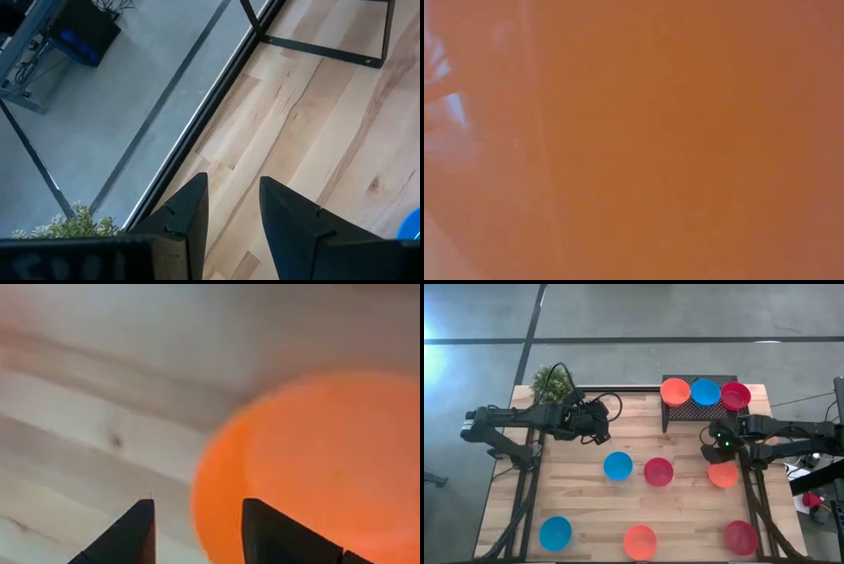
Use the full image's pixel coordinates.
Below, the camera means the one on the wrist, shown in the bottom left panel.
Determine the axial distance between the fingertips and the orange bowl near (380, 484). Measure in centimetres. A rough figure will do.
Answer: 7 cm
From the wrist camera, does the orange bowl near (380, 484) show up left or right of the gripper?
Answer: right
